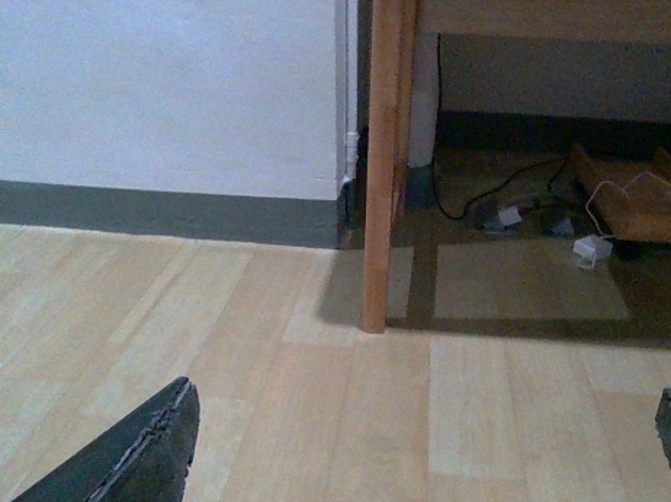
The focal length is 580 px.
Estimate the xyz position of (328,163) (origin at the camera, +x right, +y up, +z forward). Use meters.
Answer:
(-0.011, 0.166, 1.121)

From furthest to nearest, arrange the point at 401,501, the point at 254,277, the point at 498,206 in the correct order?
1. the point at 498,206
2. the point at 254,277
3. the point at 401,501

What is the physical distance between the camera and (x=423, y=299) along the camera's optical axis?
3.515 ft

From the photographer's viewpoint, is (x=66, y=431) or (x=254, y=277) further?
(x=254, y=277)

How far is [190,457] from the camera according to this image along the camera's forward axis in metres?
0.099

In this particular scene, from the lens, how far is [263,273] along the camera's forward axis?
115.1cm

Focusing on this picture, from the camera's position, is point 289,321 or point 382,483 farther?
point 289,321

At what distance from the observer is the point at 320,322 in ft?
3.304

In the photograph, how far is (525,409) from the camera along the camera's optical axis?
81.9 centimetres

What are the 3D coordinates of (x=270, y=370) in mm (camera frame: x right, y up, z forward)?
(-100, -187, 903)

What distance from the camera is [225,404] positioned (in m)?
0.842

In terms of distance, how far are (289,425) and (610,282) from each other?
0.721 metres

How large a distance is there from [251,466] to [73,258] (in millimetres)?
674

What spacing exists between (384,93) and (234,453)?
20.90 inches

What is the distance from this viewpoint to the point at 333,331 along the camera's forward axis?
0.986 m

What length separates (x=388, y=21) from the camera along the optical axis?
77.3 centimetres

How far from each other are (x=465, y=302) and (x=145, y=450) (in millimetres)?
1020

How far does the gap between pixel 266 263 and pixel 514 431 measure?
60.4cm

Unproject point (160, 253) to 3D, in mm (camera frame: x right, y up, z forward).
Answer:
(-358, -6, 1219)

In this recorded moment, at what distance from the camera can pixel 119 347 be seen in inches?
37.42

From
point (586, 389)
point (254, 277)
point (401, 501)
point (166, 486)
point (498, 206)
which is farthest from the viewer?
point (498, 206)

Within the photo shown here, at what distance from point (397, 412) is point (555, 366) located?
0.282 m
